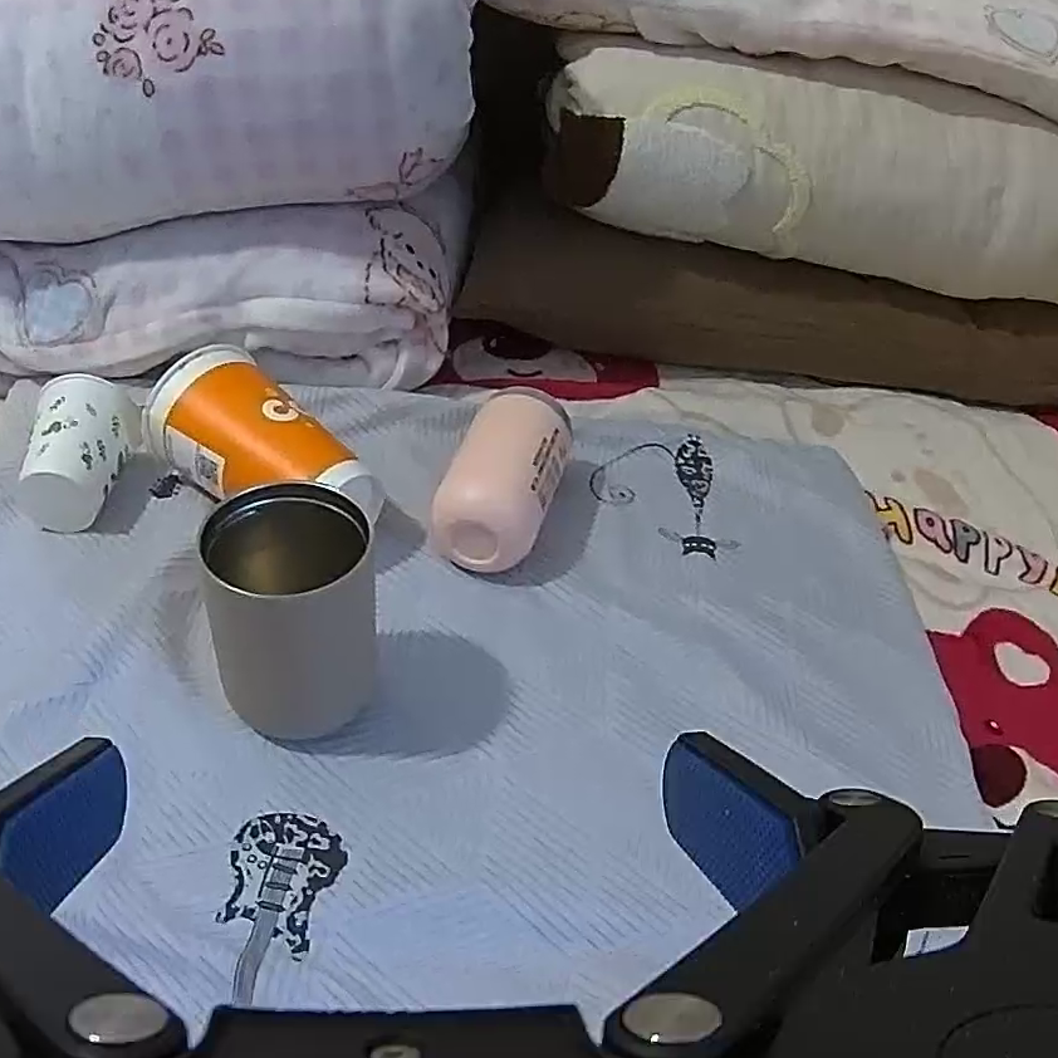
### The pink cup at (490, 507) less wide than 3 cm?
no

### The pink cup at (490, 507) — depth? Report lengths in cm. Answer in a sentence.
The camera is 49.0 cm from the pink cup at (490, 507).

